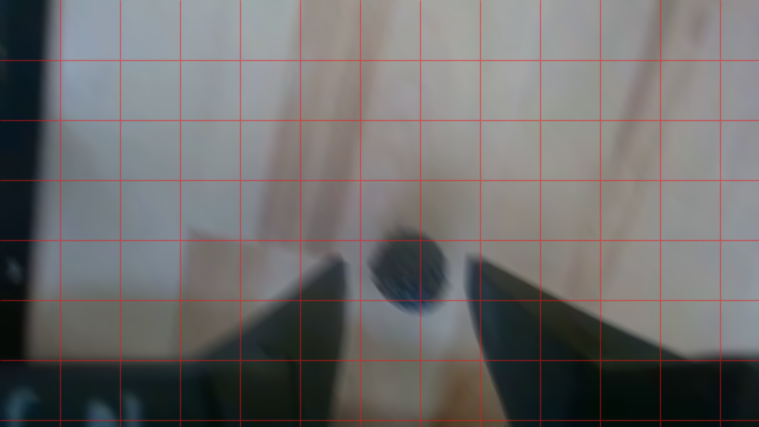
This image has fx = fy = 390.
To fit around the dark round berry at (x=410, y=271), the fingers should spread 24 millimeters.
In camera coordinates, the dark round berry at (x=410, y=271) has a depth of 111 millimeters.
